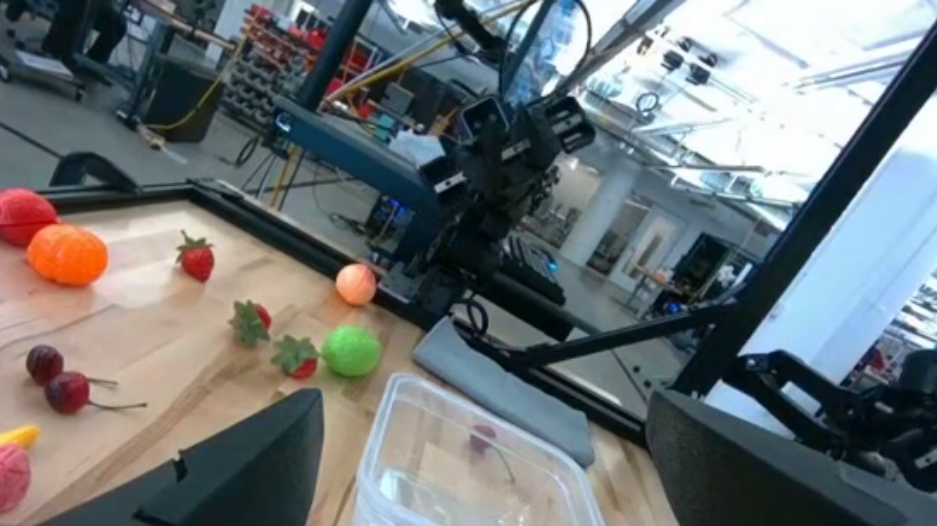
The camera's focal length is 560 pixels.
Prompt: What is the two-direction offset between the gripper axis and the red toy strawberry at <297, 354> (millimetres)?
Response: Left: 123 millimetres, down: 125 millimetres

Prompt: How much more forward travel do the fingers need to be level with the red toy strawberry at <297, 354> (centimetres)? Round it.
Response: 31 centimetres

